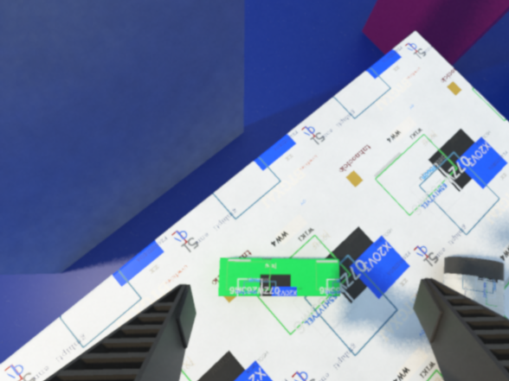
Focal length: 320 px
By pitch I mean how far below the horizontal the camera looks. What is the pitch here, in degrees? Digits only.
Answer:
76
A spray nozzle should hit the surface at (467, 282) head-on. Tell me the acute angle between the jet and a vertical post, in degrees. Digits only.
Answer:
45
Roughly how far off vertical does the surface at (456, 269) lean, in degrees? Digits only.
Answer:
21
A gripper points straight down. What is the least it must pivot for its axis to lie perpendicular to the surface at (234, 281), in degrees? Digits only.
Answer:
0
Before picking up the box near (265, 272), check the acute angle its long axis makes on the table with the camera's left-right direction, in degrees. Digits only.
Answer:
1
